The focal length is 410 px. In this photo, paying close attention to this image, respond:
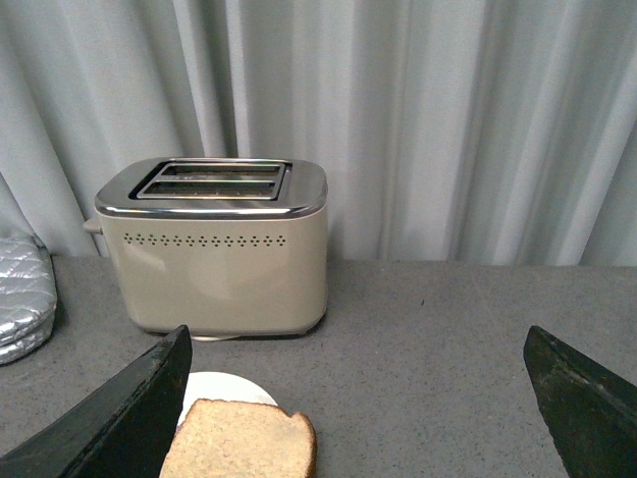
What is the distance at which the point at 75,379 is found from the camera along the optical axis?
17.34 inches

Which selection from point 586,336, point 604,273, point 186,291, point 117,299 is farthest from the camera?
point 604,273

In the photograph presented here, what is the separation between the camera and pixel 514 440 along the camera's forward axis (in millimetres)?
375

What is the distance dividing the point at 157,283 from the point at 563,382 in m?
0.428

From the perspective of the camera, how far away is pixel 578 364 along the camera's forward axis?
82mm

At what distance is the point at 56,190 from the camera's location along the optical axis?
0.599 meters

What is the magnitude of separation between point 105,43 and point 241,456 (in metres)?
0.490

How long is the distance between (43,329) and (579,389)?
1.832 feet

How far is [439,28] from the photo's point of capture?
503 millimetres

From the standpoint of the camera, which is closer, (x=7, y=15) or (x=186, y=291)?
(x=186, y=291)

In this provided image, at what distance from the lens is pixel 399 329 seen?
50.7cm

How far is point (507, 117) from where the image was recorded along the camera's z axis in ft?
1.859

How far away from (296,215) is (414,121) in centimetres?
27.1

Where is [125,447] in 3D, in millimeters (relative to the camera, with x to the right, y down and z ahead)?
(-34, 37, 71)

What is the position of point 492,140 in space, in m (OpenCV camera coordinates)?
(0.251, -0.143, 0.586)

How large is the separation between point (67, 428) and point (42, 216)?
673 millimetres

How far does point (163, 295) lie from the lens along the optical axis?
45.4cm

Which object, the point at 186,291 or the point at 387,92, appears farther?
the point at 387,92

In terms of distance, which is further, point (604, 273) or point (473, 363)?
point (604, 273)

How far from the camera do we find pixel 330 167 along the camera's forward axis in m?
0.604

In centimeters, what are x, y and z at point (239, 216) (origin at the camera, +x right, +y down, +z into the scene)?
(-7.8, -2.2, 39.9)

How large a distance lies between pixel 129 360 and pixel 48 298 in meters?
0.138

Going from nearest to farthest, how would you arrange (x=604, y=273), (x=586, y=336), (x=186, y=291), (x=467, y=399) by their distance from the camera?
(x=467, y=399)
(x=186, y=291)
(x=586, y=336)
(x=604, y=273)
